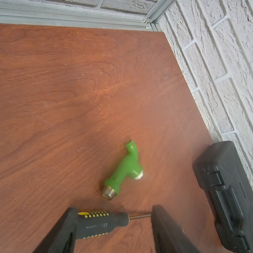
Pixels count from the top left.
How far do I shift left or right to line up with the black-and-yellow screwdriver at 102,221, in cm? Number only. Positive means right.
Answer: -1.8
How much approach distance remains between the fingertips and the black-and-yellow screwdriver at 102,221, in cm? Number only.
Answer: 5.5
